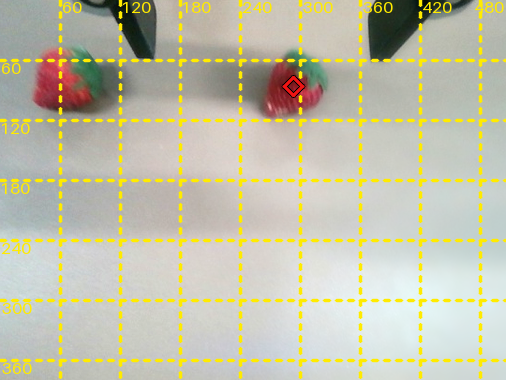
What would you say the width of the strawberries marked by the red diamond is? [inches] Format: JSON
{"answer_in": 1.1}
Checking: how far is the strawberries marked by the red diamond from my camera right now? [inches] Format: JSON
{"answer_in": 7.2}
